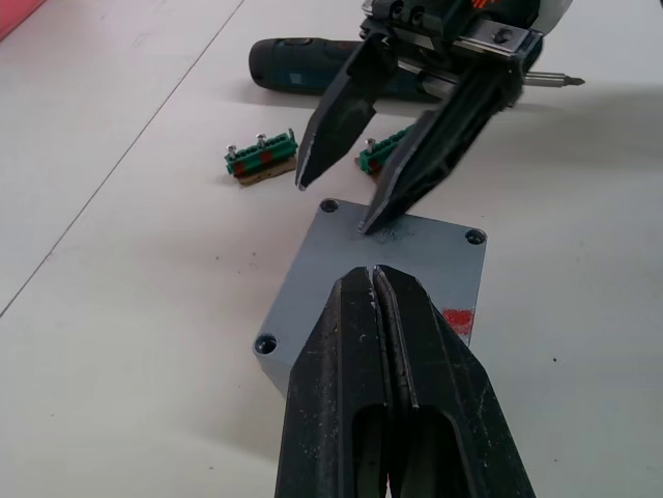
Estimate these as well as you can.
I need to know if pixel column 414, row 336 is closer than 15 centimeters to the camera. yes
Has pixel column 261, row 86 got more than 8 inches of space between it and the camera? yes
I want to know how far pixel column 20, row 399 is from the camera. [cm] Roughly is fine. 20 centimeters or so.
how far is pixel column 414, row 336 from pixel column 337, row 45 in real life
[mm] ~288 millimeters
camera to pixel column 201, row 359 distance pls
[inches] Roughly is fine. About 8 inches from the camera.
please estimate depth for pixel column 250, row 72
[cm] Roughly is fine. Roughly 35 centimeters.
